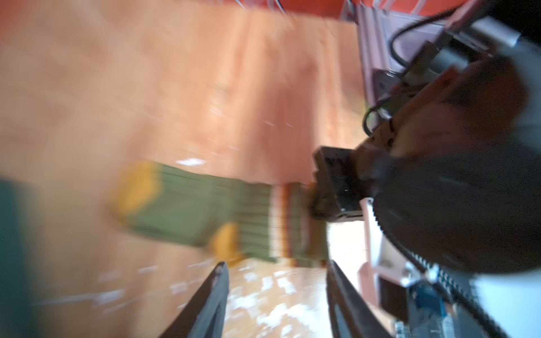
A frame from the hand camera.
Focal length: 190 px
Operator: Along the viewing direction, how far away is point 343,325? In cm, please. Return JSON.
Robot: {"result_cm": 7.4}
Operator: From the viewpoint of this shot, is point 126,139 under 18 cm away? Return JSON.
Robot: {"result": false}
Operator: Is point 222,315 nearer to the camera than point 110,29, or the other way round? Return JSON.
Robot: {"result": "point 222,315"}
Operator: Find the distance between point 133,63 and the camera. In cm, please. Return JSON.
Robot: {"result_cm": 35.1}
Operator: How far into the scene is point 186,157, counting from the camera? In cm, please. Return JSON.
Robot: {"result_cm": 29.3}
